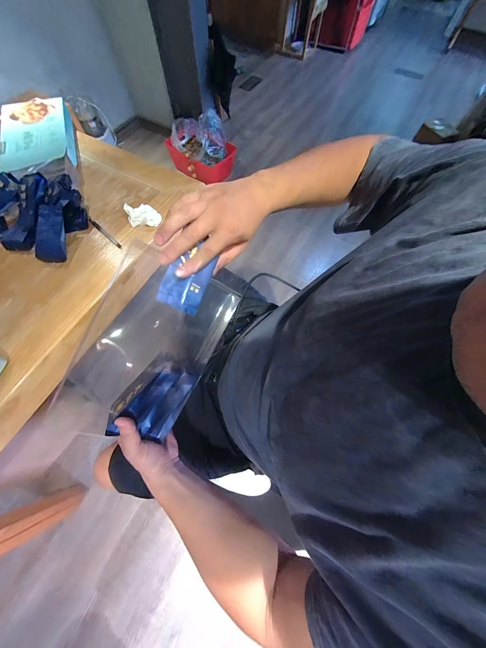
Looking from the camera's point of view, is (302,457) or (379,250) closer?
(302,457)

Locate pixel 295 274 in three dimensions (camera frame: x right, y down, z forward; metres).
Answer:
(0.347, -0.325, 1.468)

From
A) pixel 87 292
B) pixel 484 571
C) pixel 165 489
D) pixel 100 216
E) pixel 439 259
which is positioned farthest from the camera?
pixel 100 216

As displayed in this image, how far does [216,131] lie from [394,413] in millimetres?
2172

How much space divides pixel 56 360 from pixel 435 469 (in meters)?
0.643

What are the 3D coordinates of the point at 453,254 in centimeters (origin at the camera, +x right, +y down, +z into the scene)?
(17.2, -5.7, 18.1)

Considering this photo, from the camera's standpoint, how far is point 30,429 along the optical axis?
0.859m

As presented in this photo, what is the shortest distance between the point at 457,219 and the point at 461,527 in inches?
9.07

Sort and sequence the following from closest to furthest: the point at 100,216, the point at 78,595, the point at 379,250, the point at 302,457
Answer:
the point at 302,457, the point at 379,250, the point at 100,216, the point at 78,595

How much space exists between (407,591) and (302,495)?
0.089 metres

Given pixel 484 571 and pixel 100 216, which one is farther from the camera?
pixel 100 216

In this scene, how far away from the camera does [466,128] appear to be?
1.767m

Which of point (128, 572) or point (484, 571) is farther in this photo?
point (128, 572)

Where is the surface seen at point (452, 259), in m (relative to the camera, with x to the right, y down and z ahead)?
(0.170, -0.052, 0.179)

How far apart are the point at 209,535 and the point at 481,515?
313 millimetres

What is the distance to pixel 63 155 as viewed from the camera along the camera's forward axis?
64.0 centimetres

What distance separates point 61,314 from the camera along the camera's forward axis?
48.8 cm

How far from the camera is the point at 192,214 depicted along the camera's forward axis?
0.847ft

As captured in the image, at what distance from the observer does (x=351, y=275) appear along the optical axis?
0.265 m

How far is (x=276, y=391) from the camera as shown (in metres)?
0.296

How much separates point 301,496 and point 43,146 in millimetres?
1036

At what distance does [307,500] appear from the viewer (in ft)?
0.678

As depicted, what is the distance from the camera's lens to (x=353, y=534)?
6.43 inches
